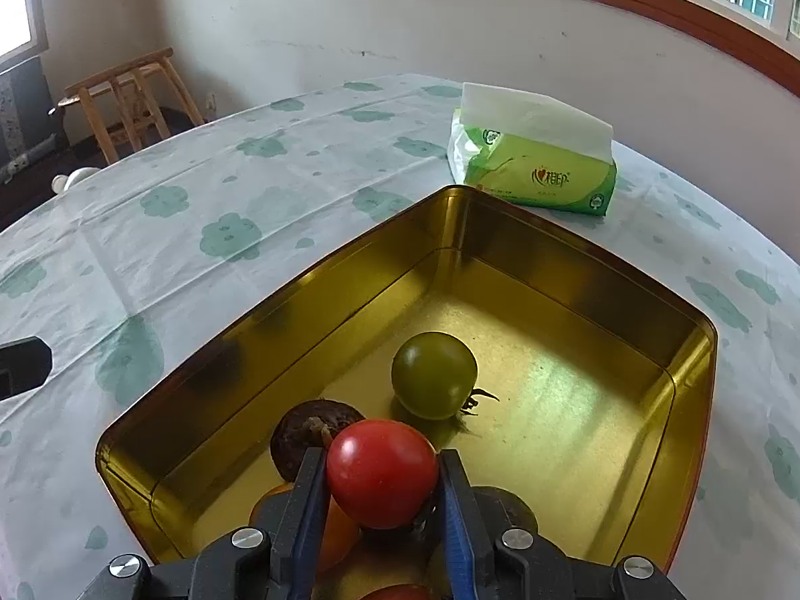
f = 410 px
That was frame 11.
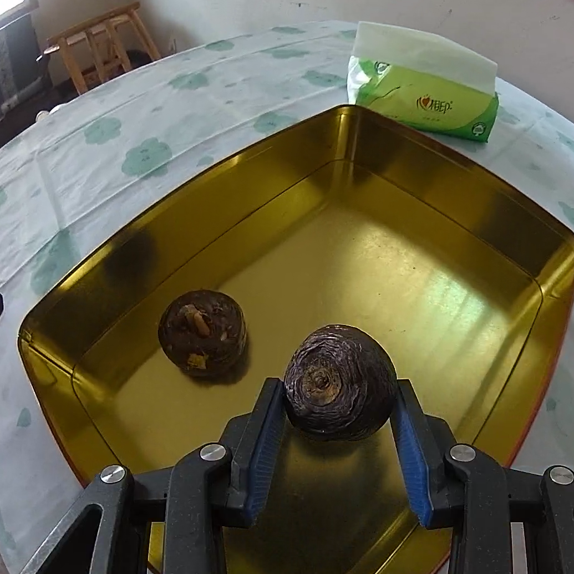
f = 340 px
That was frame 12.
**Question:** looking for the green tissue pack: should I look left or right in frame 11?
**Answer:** Right.

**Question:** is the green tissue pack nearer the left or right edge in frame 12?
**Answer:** Right.

